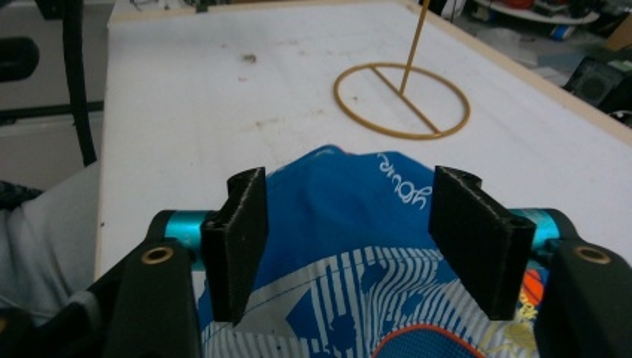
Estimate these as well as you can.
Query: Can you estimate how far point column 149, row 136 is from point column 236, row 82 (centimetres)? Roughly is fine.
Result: roughly 12 cm
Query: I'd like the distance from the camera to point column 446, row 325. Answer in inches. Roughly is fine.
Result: roughly 5 in
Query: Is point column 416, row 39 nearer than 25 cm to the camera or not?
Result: no
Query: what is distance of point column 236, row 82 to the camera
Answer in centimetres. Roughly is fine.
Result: roughly 38 cm
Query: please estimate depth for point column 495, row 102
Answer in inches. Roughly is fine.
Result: roughly 15 in
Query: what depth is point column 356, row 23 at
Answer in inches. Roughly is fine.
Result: roughly 21 in
